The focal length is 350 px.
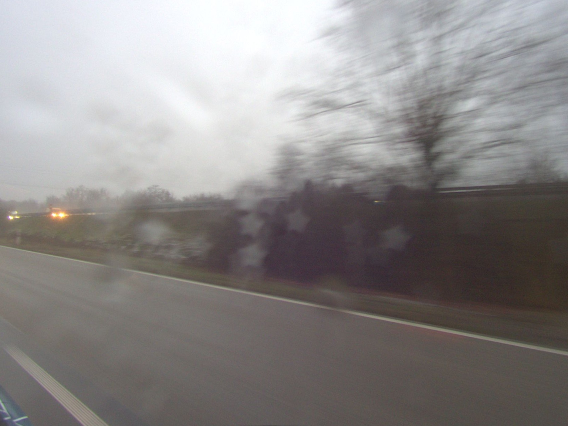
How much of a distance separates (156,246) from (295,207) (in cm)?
1830

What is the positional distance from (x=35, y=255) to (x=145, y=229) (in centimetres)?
1600

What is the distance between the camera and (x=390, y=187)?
506 inches

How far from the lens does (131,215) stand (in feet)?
121

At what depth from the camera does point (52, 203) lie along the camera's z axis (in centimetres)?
5855

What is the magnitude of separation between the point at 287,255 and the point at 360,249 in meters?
2.91

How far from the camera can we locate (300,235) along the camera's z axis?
41.3 feet

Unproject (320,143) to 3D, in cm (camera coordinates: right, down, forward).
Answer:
(161, -300, 1578)

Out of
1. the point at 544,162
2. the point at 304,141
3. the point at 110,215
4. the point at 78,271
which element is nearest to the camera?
the point at 544,162

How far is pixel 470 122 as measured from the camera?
9050 millimetres

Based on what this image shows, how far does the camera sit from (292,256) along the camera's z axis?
41.5 ft

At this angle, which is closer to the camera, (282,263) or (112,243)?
(282,263)

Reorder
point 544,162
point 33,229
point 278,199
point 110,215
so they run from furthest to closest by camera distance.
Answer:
1. point 33,229
2. point 110,215
3. point 278,199
4. point 544,162

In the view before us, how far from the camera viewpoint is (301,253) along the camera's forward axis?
12.3m

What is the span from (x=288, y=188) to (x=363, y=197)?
384cm

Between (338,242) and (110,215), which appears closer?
(338,242)

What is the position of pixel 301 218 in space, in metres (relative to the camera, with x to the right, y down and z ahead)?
(0.65, 0.18, 12.91)

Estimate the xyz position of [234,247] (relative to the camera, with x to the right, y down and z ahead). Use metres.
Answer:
(-1.97, 1.36, 14.14)

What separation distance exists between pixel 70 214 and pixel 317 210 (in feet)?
163

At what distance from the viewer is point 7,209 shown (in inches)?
2527

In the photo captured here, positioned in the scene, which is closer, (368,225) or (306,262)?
(368,225)

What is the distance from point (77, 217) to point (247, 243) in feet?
134

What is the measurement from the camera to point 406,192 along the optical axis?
36.7 ft
